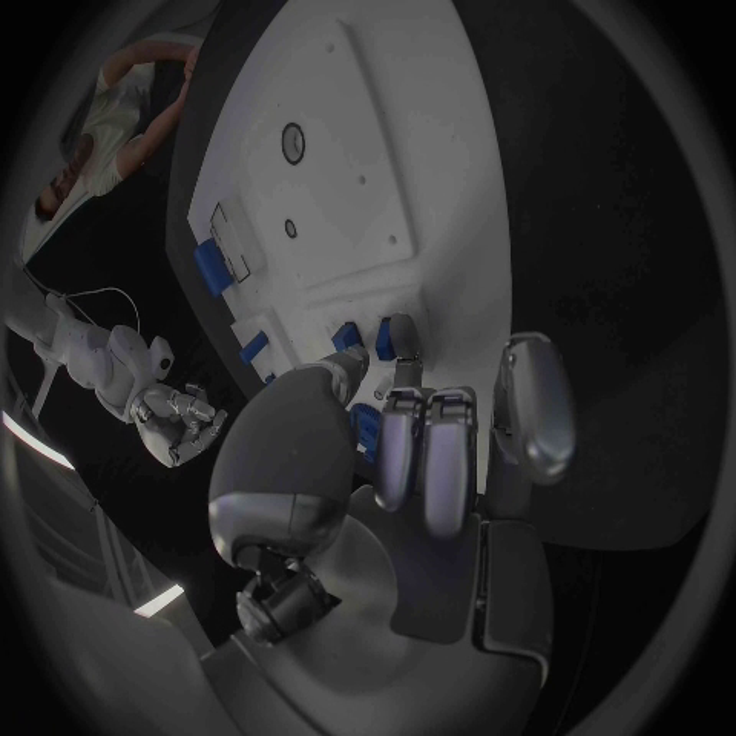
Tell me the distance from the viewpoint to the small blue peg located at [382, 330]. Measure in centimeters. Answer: 14.1 cm
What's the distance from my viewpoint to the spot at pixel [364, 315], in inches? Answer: 6.0 in
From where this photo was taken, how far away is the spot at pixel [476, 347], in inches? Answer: 5.1 in
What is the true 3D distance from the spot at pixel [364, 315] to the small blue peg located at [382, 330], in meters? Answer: 0.021 m
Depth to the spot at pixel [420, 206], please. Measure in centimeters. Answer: 10.0 cm
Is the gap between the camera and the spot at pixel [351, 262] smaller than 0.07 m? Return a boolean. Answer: false
